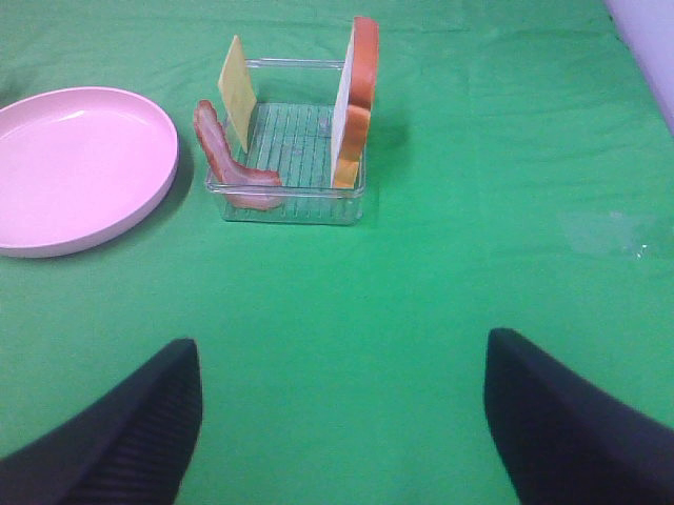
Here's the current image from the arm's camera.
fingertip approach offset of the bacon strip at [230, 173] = 34cm
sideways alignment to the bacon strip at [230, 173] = 8cm left
